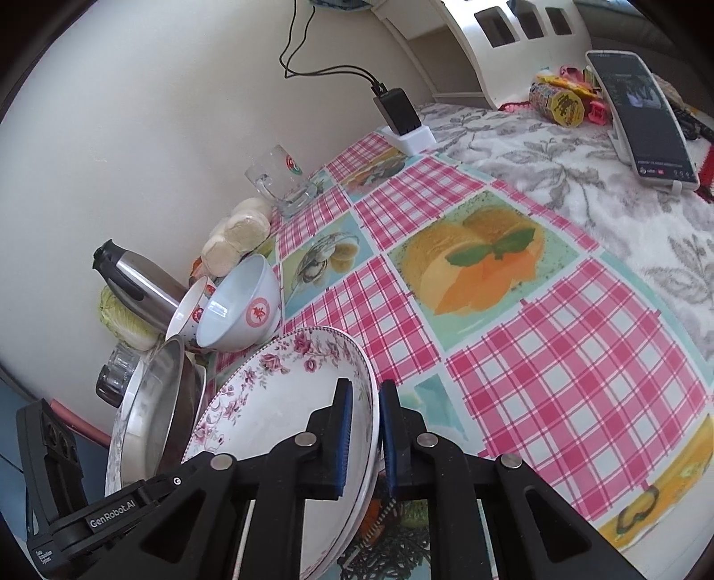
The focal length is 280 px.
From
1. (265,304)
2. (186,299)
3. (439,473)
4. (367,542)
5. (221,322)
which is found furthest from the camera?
(186,299)

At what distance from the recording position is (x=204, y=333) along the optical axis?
0.261m

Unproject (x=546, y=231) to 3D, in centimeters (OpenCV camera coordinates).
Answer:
(13.1, -5.9, 15.5)

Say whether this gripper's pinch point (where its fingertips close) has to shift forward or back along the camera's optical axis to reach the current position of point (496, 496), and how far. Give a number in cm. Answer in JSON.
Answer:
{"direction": "back", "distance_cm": 7.3}

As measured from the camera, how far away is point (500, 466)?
61 millimetres

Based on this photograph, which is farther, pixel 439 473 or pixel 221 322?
pixel 221 322

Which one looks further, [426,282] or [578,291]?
[426,282]

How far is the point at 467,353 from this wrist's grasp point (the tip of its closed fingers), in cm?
6.4

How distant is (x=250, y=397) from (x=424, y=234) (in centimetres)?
19.7

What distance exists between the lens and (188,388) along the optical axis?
21.5 centimetres

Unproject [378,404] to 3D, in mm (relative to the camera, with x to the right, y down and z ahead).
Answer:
(6, 35, 102)

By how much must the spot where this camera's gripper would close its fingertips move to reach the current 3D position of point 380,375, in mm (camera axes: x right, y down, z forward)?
(11, 3, 45)

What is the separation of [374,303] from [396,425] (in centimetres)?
13.7

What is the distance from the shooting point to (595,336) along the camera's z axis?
105 millimetres

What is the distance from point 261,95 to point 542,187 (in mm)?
584

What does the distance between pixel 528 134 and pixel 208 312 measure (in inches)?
16.92

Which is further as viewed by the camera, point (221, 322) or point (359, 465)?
point (221, 322)

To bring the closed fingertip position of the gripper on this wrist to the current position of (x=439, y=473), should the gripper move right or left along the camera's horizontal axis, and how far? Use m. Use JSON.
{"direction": "right", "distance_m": 0.019}

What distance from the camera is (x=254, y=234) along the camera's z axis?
1.430 feet

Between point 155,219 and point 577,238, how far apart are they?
803 millimetres

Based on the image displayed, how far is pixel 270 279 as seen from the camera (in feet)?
0.800

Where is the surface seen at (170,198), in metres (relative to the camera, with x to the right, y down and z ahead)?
(-0.473, -0.286, 0.510)

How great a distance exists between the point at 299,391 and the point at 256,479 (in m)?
0.118

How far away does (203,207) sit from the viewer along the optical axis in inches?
21.97

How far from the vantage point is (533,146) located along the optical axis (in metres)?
0.208

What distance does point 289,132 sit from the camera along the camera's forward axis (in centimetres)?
50.5

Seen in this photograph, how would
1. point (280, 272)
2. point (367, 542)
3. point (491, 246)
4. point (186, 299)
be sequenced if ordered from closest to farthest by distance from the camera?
point (367, 542), point (491, 246), point (280, 272), point (186, 299)
